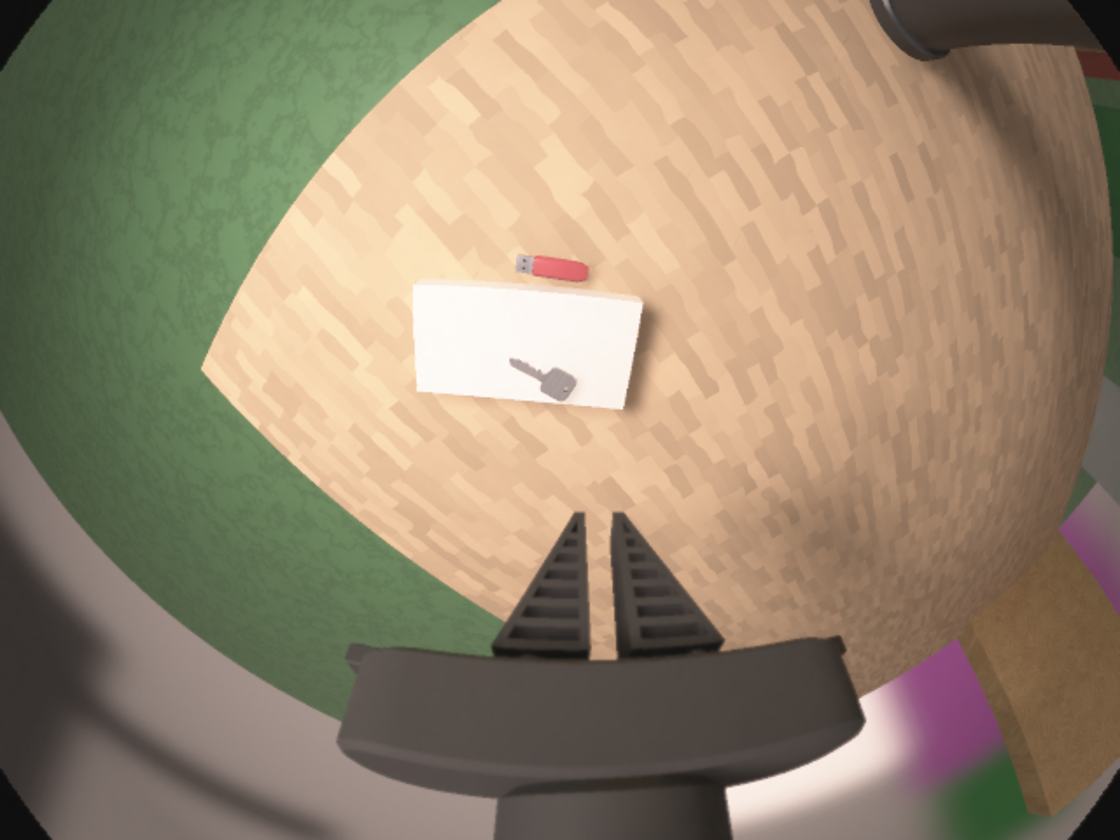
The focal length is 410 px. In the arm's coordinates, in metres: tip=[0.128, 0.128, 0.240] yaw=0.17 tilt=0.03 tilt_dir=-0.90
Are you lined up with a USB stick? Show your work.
USB stick: at (552, 268)
Where the gripper would land: (580, 340)
Gap right in the picture ≈ -0.019 m
Gap up in the picture ≈ 0.047 m
Picture right, in the arm's axes = (cos(yaw), sin(yaw)) = (cos(0.17), sin(0.17)) = (0.986, 0.169)
Picture up, in the arm's axes = (-sin(yaw), cos(yaw)) = (-0.169, 0.986)
Move = gap right · picture right + gap up · picture up = -0.019 · (0.986, 0.169) + 0.047 · (-0.169, 0.986) = (-0.027, 0.043) m
Target = tip + move = (0.128, 0.128) + (-0.027, 0.043) = (0.101, 0.171) m
Length of the move = √((-0.027)² + 0.043²) = 0.051 m
Lined up (within 0.02 m)? 0.051 ≥ 0.02, so no
